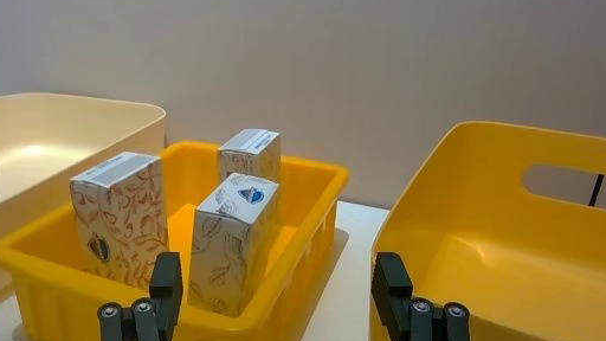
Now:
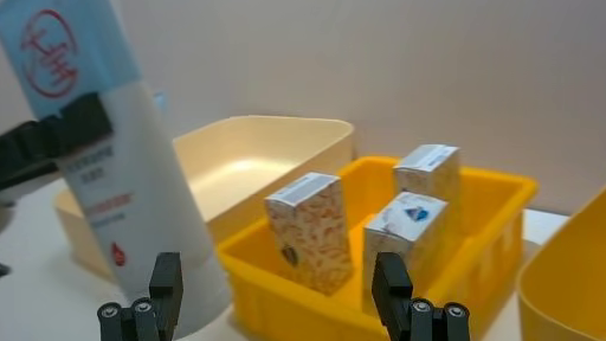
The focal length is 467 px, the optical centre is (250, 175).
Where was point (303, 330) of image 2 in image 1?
hidden
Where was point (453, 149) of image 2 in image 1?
[276, 134]
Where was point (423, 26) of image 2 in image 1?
[244, 11]
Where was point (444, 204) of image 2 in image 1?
[276, 185]
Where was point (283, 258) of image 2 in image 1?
[90, 252]
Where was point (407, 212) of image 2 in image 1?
[241, 193]
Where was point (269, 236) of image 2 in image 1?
[71, 226]
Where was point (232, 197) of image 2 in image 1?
[19, 186]
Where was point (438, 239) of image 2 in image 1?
[269, 224]
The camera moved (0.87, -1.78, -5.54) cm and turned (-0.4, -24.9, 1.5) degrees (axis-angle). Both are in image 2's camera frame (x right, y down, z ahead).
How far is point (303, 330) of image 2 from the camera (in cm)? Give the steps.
Match in image 1: hidden, so can't triangulate
Depth by eye ≈ 32.9 cm
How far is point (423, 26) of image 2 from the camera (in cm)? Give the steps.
Match in image 1: (244, 11)
Lens distortion: small
Without the rotation = (244, 11) rotated by (0.4, 24.9, -1.5) degrees = (455, -11)
Disparity in y = -11 - 26 = -37 px
Pixels from centre = -11 - 175 = -186 px
Depth = (focal length · move down - pixels from centre · move ahead) / disparity = (467 · (-1.78) - (-186) · (-5.54)) / (-37) = (-831.26 - 1030.44) / (-37) = -1861.7 / (-37) = 50.3 cm
